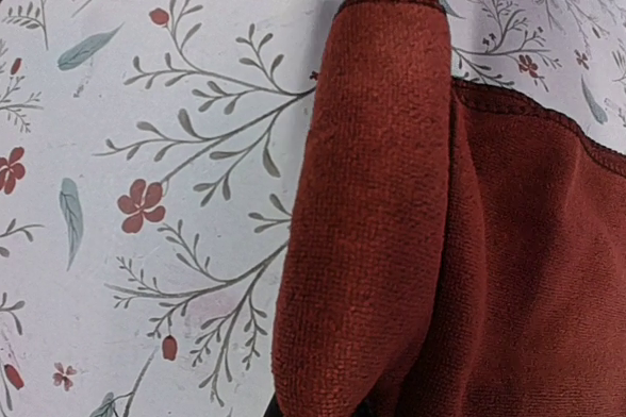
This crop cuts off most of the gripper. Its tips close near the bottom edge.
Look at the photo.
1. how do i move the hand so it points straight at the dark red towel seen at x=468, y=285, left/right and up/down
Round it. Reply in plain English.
Needs 2 inches right and 1 inch up to point at the dark red towel seen at x=468, y=285.
